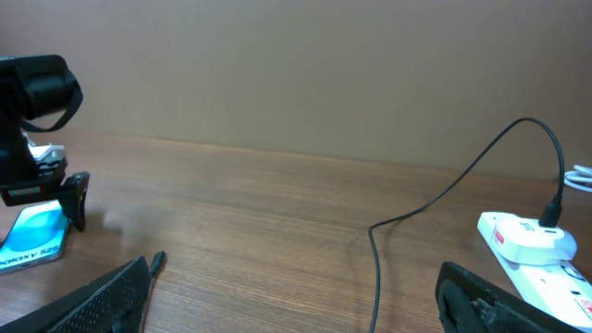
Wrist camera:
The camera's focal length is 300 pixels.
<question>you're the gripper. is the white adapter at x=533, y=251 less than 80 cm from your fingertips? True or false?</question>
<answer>true</answer>
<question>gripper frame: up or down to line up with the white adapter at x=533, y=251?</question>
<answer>down</answer>
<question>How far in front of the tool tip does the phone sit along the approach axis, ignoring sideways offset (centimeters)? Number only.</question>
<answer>22.1</answer>
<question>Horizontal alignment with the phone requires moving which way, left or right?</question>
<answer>left</answer>
